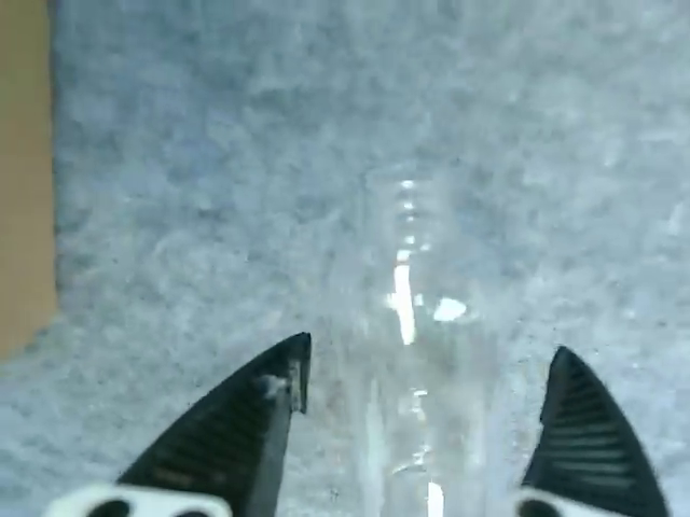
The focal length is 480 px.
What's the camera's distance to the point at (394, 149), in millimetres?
120 mm
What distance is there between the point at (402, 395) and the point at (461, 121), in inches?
3.4 in
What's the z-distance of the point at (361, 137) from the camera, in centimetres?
12.0 cm
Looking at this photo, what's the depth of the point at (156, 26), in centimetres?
11.1 cm
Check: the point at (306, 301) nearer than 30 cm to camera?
yes
